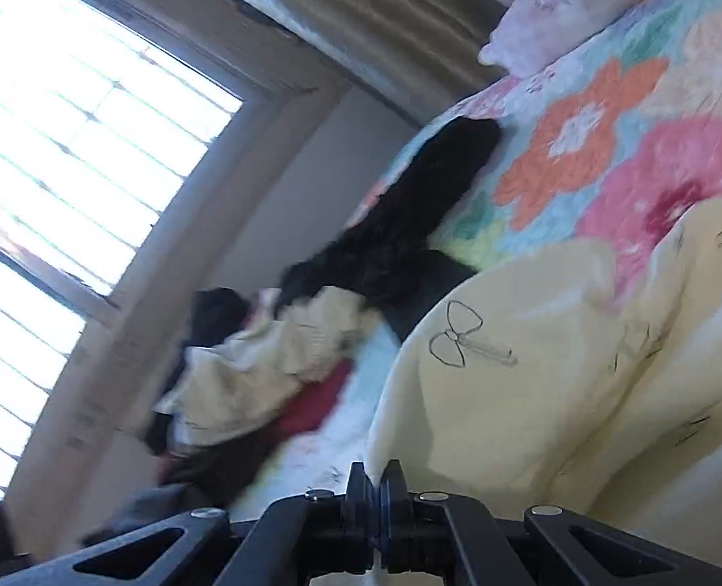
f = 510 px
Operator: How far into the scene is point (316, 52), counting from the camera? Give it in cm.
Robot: Its depth is about 125.6 centimetres.
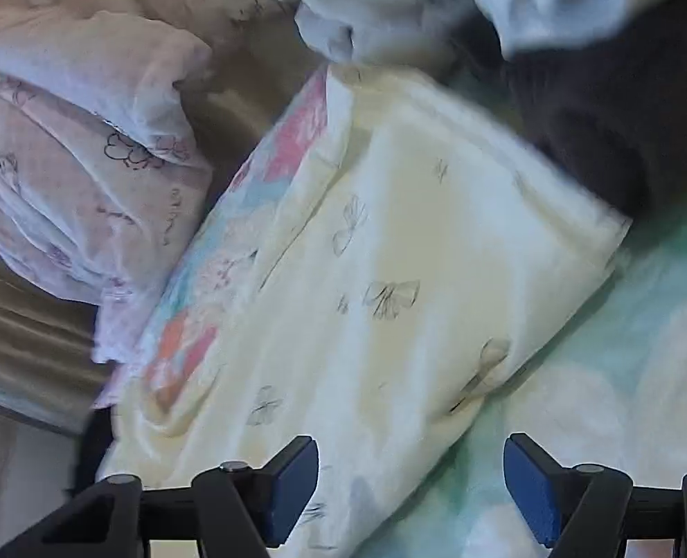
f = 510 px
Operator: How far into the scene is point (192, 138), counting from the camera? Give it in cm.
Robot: Its depth is about 70.4 centimetres.
